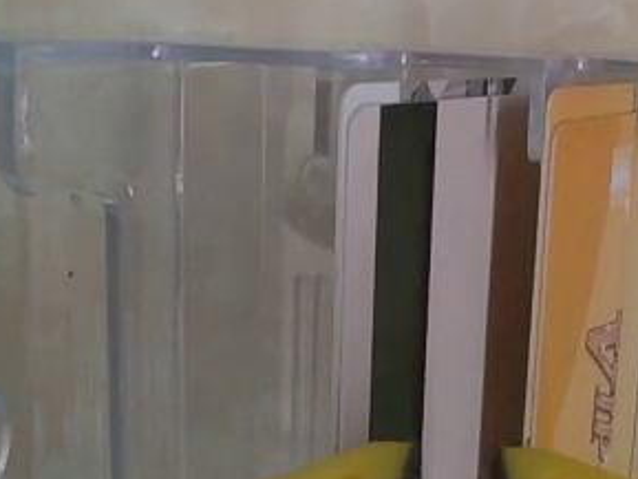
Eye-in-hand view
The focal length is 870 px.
Distance from pixel (232, 279) to pixel (537, 250), in m? Tell me briefly. Answer: Roughly 0.079 m in a straight line.
Give the depth of pixel (16, 162) relative to the camera. Answer in m. Tell me briefly. Answer: Looks like 0.191 m.
is pixel (232, 279) behind pixel (568, 327) depth-wise Answer: yes
Depth reading at pixel (537, 250), in m? Tell me briefly. Answer: Maybe 0.124 m.
What distance separates pixel (224, 206) from the camera, in m? Tell me briefly. Answer: I'd estimate 0.183 m.
Tell me whether pixel (462, 243) is closer to the camera than pixel (80, 411). Answer: yes
